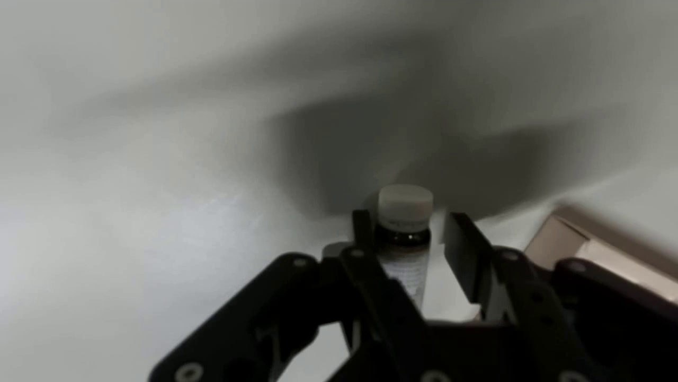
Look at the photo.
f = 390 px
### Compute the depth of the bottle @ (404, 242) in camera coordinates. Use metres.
0.16 m

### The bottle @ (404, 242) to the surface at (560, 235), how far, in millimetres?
75 mm

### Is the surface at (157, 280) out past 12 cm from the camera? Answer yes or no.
Yes

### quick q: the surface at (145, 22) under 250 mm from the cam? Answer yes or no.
Yes

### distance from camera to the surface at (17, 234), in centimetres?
17 cm

